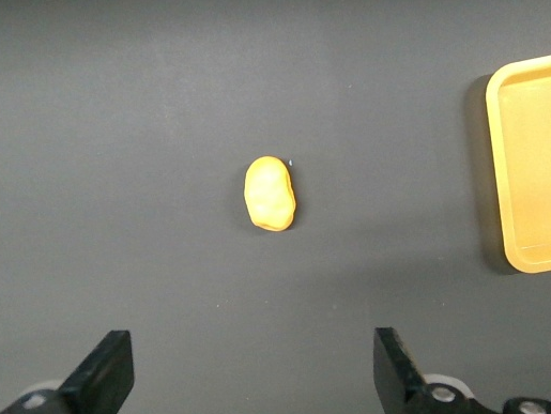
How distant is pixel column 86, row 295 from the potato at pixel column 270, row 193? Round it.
30 centimetres.
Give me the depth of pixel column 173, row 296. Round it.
57 centimetres.
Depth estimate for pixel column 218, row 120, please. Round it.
53 centimetres.
